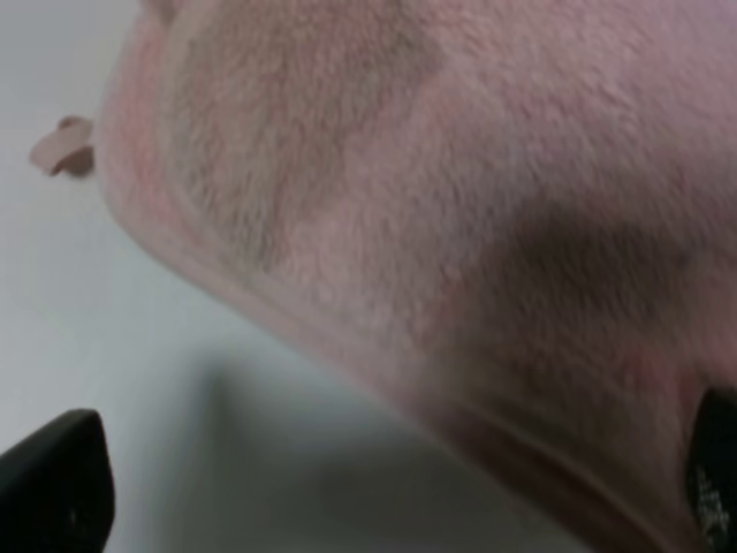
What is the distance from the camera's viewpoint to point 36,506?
9.7 centimetres

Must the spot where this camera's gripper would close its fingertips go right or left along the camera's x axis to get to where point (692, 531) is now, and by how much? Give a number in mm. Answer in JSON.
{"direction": "right", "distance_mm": 52}

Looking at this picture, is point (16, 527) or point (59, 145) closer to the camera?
point (16, 527)

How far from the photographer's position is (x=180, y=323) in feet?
0.48

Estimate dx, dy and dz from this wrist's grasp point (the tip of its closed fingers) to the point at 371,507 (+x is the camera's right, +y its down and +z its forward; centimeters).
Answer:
(-0.4, 1.6, 1.8)

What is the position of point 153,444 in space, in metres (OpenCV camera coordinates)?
(-0.045, 0.033, 0.143)

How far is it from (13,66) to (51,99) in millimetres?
11

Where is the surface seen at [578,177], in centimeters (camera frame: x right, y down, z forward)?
(4.1, -2.1, 14.2)

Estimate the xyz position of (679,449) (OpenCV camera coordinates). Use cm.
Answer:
(5.4, 3.0, 12.5)

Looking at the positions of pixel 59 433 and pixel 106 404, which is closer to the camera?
pixel 59 433

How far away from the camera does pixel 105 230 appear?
0.486ft

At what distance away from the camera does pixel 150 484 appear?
14.1 cm

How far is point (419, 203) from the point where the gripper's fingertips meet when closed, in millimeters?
49

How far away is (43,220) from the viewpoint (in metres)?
0.15

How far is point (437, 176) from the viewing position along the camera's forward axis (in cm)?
14.2

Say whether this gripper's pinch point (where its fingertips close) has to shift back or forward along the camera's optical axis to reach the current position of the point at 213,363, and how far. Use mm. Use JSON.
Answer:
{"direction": "forward", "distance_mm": 23}

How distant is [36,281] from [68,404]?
2.6 centimetres

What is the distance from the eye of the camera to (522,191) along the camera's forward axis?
0.14m

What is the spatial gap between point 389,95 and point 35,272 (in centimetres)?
8.2

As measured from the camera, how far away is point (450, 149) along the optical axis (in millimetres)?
143

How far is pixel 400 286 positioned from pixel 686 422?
0.06 meters

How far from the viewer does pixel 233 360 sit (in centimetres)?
14.7

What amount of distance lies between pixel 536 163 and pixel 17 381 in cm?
11.4

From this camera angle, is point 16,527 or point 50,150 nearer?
point 16,527

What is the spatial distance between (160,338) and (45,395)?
0.081 feet
